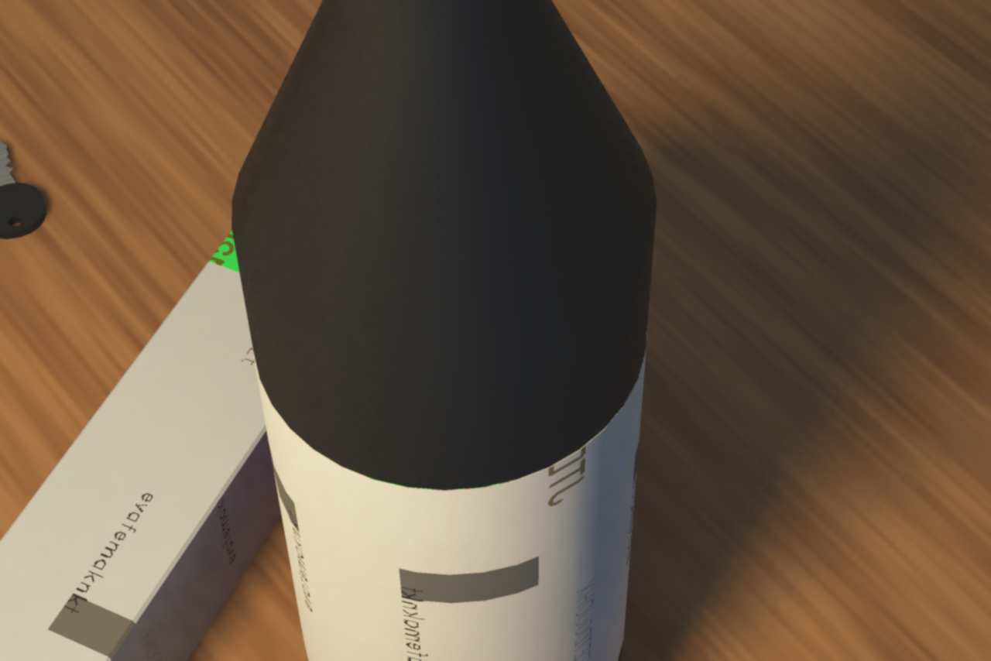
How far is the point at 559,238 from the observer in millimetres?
327

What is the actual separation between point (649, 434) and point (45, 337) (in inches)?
6.94

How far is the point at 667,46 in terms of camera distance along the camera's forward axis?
0.645m

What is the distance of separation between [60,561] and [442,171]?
0.207 meters

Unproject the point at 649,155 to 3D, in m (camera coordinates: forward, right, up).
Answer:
(0.615, 0.048, 0.054)

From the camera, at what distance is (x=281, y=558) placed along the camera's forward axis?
0.526 m

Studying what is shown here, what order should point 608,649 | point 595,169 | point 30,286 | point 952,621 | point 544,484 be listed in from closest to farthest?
point 595,169
point 544,484
point 608,649
point 952,621
point 30,286

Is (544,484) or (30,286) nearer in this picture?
(544,484)

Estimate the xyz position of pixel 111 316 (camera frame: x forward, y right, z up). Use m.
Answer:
(0.578, -0.112, 0.004)

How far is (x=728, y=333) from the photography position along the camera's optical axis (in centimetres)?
57.1

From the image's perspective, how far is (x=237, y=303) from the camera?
527 mm

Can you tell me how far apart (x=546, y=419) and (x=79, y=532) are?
6.94 inches

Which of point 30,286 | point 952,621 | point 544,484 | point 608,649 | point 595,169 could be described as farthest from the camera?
point 30,286

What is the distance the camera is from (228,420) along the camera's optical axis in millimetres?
503

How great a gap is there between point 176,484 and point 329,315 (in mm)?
173

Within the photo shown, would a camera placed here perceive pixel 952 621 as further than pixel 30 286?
No

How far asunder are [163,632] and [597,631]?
0.389 feet

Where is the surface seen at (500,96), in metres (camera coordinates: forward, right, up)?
(0.311, 0.001, 0.037)

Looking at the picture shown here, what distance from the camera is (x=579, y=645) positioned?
16.72 inches

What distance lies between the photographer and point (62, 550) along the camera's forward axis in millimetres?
480

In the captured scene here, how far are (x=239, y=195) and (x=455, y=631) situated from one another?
10.5cm

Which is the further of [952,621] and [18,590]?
[952,621]

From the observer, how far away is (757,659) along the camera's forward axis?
1.659 ft
